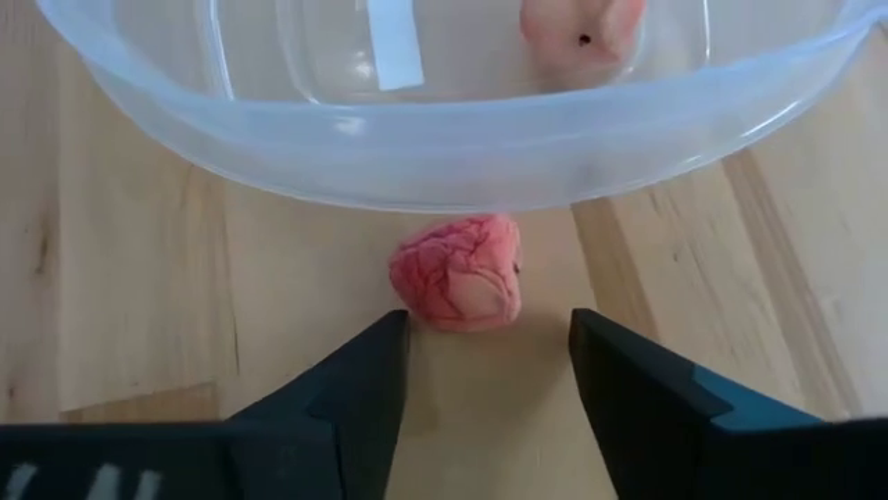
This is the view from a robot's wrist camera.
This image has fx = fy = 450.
Estimate the distance between the fingertips and the small pink wrinkled fruit @ 454,264. In mm, please. No need to be exact. Just the number.
=> 20
